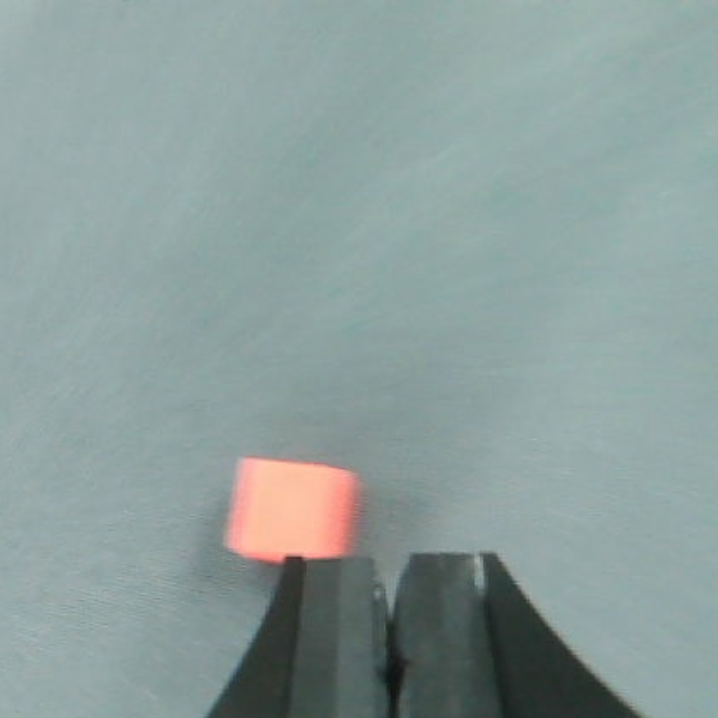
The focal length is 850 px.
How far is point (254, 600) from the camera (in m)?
0.34
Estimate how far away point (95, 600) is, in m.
0.34
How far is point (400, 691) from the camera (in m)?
0.09
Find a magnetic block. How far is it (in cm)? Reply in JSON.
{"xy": [292, 509], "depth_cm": 31.7}
